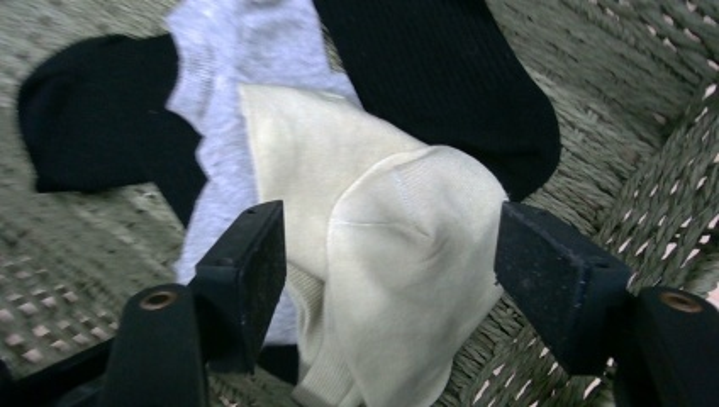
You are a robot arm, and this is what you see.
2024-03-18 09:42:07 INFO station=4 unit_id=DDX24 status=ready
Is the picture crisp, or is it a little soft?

A little soft and blurry

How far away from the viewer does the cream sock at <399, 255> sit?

12.5 cm

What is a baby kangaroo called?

A joey

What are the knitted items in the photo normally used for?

They are worn on the feet to keep them warm and comfortable.

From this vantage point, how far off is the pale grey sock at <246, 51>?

16.3 cm

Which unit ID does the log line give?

DDX24

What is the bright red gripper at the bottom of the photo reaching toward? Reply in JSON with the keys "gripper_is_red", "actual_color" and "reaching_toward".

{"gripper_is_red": false, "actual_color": "black", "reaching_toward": "a cream sock"}

